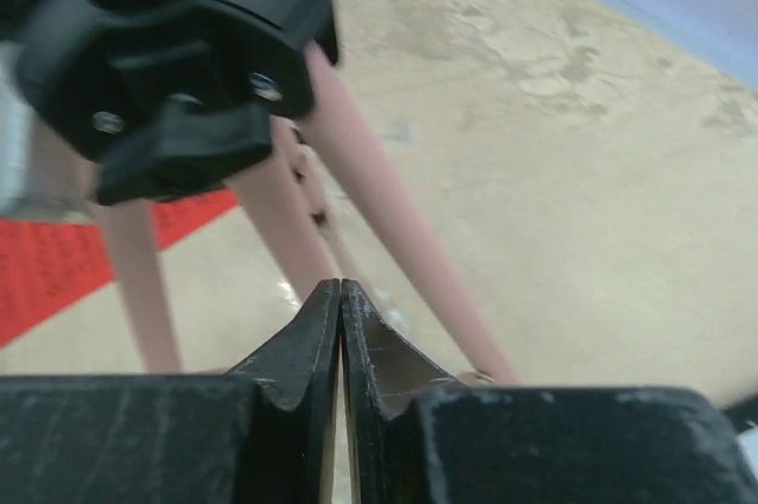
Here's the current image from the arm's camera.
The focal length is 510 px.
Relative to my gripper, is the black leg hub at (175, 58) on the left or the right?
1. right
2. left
2.
